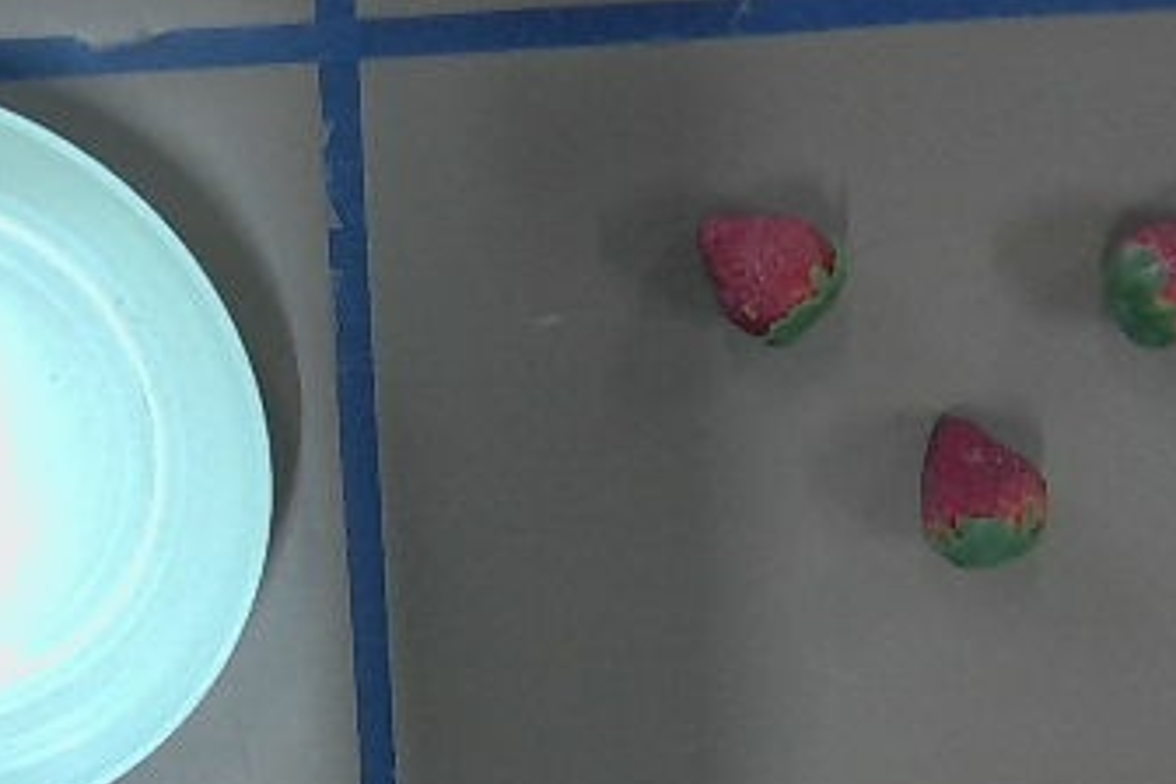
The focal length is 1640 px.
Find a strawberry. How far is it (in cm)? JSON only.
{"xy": [778, 271], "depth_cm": 39.3}
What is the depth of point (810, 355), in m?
0.425
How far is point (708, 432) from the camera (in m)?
0.430
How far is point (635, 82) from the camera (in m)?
0.404
